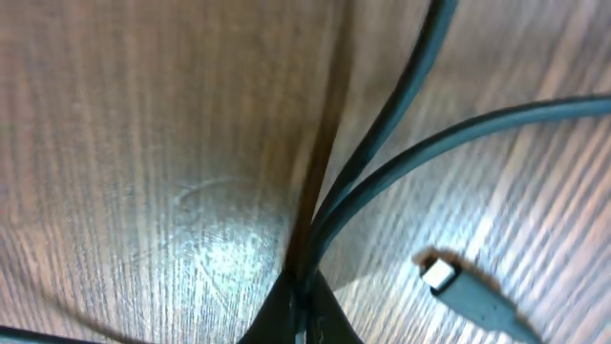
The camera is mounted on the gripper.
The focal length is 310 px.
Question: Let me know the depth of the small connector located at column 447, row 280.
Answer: around 3.7in

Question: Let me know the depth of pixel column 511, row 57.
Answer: around 2.7in

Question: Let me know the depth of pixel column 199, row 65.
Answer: around 2.8in

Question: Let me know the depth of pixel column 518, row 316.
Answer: around 3.9in

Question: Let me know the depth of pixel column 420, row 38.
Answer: around 2.7in

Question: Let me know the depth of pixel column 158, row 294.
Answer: around 4.0in

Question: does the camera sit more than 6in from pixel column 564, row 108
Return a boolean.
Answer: false

